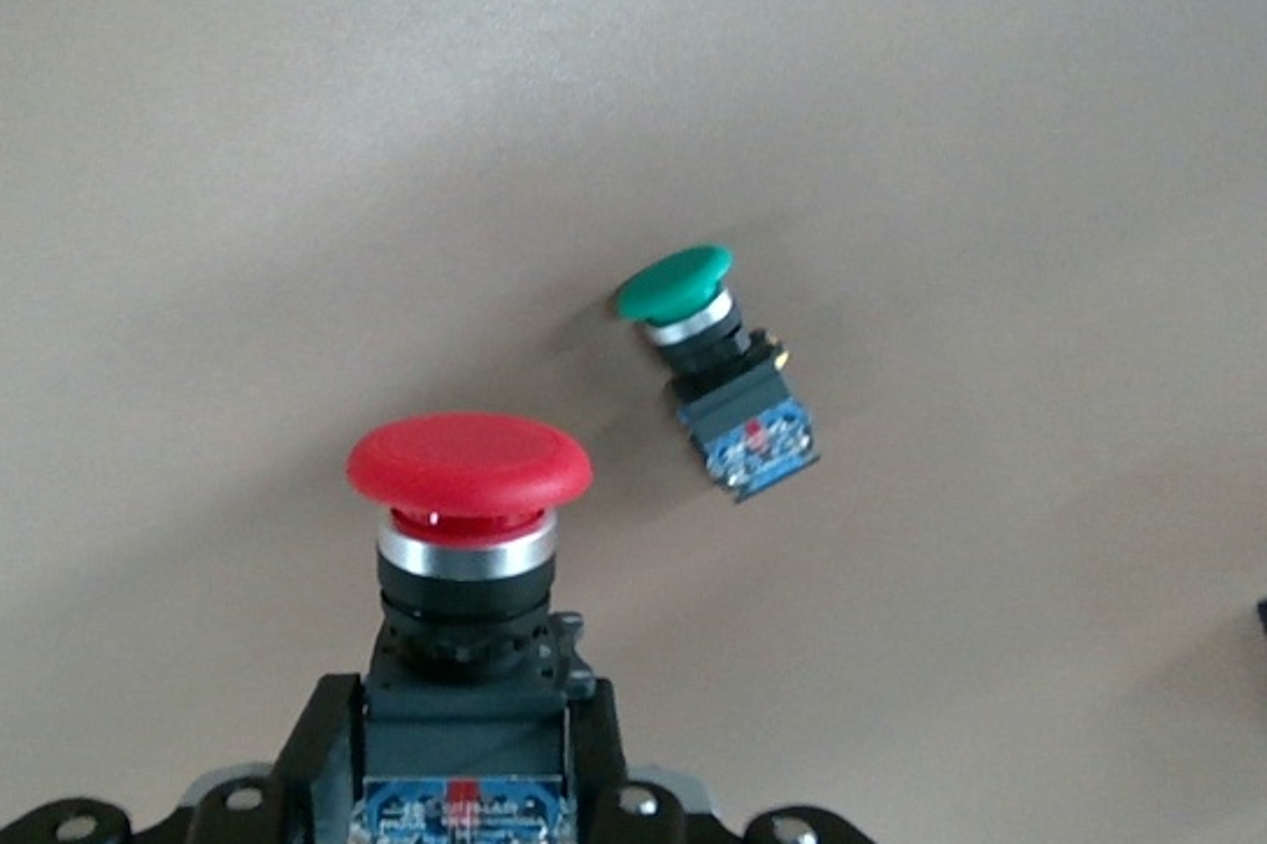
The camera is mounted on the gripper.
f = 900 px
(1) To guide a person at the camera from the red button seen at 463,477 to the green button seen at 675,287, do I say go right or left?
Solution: Right.
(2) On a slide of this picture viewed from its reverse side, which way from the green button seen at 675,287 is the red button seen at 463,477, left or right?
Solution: Right.
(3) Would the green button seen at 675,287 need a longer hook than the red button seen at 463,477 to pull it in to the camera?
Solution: Yes.
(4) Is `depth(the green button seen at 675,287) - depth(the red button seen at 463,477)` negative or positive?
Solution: Positive.
